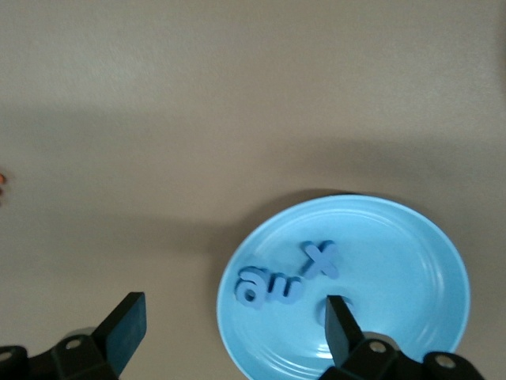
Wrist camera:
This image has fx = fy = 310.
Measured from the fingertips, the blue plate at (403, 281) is 162mm away.
